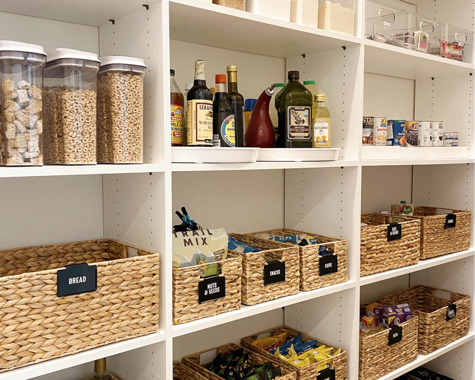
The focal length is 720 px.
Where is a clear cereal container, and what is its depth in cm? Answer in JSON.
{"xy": [70, 107], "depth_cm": 189.9}
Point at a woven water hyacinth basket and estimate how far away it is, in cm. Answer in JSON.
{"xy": [314, 258], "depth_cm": 245.2}
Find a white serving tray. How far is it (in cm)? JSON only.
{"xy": [213, 155], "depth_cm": 216.9}
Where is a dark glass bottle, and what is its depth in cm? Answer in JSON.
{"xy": [199, 110], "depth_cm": 212.8}
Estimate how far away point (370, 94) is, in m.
3.179
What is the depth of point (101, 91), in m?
1.995
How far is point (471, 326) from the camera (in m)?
3.197
